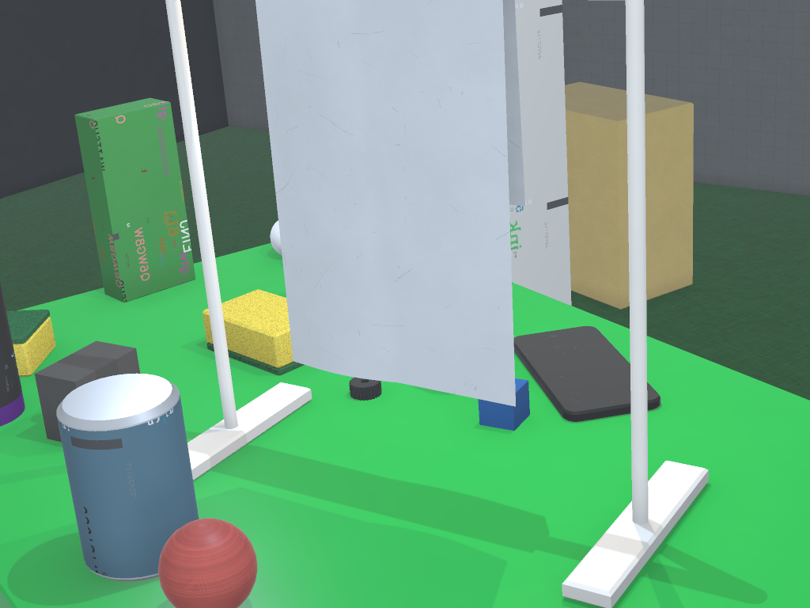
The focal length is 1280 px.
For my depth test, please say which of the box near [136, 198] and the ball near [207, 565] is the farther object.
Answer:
The box
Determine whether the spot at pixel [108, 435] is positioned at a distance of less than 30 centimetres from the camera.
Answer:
No
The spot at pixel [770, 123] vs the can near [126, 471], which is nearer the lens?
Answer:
The can near [126, 471]
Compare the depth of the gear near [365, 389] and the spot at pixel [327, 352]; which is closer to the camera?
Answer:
The spot at pixel [327, 352]
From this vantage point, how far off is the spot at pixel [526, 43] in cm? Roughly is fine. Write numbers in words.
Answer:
Two hundred forty-two centimetres
